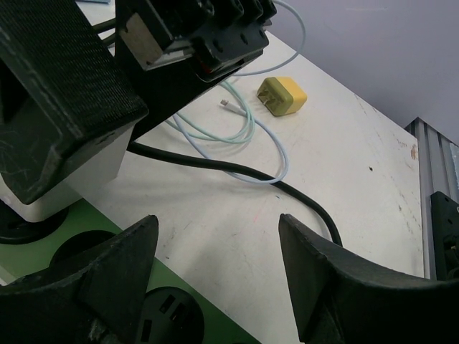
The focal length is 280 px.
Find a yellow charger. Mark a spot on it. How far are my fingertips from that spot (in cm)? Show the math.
Where the fingertips would meet: at (218, 220), depth: about 14.8 cm
Yellow charger: at (281, 94), depth: about 30.9 cm
Ahead = object depth - fingertip depth = 30.9 - 14.8 = 16.1 cm
Right of the fingertips: about 6.1 cm
Down from the fingertips: about -11.2 cm
Distance = sqrt(ahead^2 + right^2 + down^2) = sqrt(16.1^2 + 6.1^2 + (-11.2)^2) = 20.5 cm
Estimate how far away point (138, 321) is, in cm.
11.7
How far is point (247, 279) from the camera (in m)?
0.19
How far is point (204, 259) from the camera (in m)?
0.19
